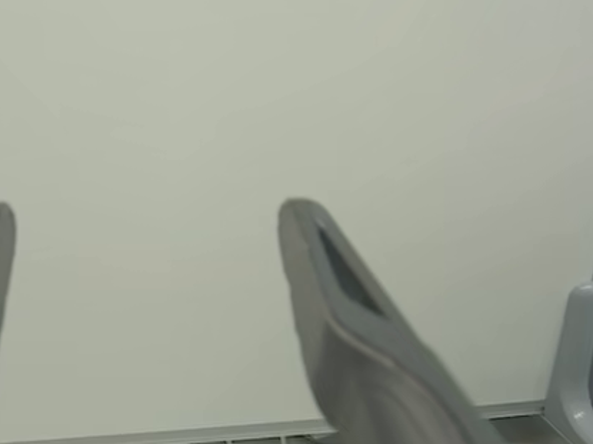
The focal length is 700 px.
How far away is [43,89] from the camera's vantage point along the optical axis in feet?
2.031

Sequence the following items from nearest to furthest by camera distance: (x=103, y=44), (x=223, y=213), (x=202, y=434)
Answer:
(x=103, y=44), (x=223, y=213), (x=202, y=434)

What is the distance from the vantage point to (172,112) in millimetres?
665

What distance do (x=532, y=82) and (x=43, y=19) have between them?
1.639ft

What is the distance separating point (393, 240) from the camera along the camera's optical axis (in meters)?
0.793

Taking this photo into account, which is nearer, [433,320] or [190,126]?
[190,126]

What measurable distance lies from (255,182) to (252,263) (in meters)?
0.092

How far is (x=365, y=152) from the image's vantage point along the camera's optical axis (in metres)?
0.742

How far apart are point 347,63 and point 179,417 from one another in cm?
43.5

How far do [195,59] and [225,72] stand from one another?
3.2 cm

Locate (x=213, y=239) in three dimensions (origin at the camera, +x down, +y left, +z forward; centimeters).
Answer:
(1.8, 8.7, 73.0)

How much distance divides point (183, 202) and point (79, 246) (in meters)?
0.116

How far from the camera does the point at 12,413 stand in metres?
0.737

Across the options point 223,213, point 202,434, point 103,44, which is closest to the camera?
point 103,44

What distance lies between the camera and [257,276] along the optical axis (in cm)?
76.1

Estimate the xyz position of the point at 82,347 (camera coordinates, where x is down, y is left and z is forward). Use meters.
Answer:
(0.136, 0.229, 0.733)

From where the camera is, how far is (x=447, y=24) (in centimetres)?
71.5

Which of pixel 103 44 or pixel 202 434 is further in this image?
pixel 202 434

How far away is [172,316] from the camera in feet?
2.464

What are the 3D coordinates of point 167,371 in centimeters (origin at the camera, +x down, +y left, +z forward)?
(16.7, 14.3, 77.5)

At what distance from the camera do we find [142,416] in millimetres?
789

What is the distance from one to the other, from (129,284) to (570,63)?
514 millimetres

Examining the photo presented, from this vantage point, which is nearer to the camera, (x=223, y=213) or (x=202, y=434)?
(x=223, y=213)
